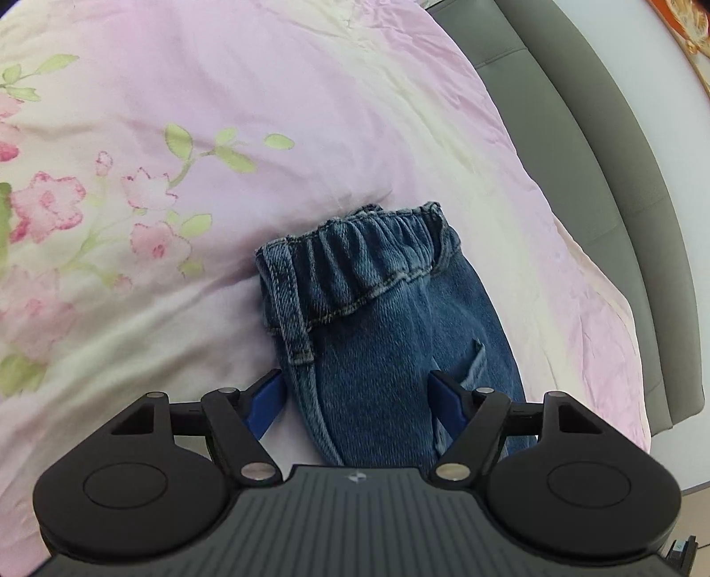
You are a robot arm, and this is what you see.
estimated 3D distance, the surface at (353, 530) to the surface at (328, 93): 28.5 cm.
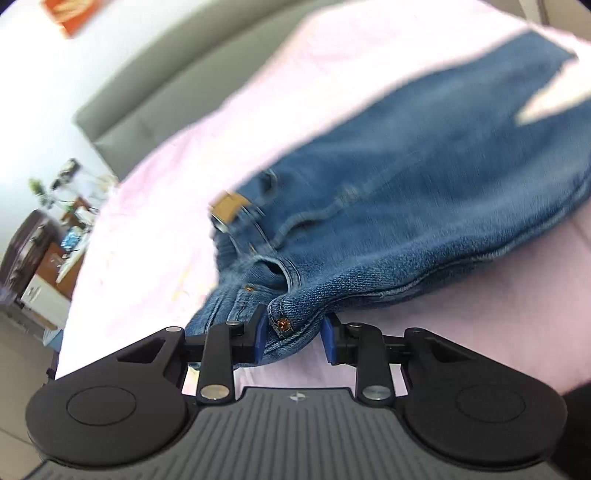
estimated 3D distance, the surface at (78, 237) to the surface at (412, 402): 171.1 cm.
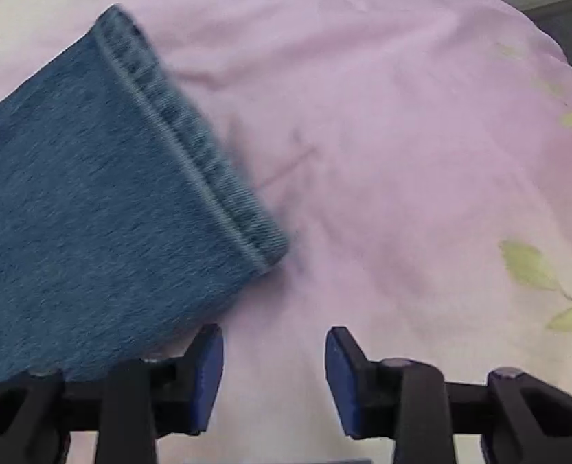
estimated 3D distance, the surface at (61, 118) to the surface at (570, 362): 27.3 cm.
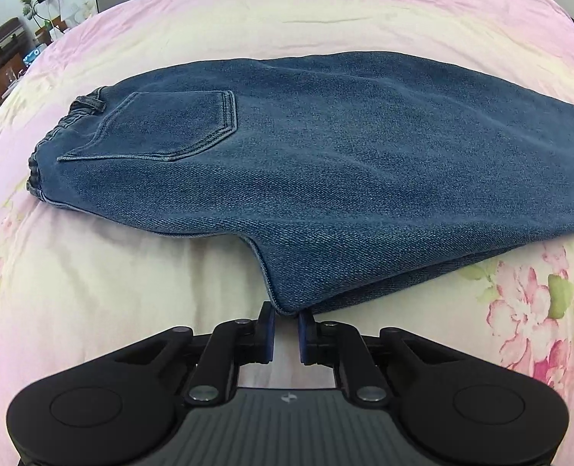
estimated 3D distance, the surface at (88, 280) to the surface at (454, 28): 61.3 cm.
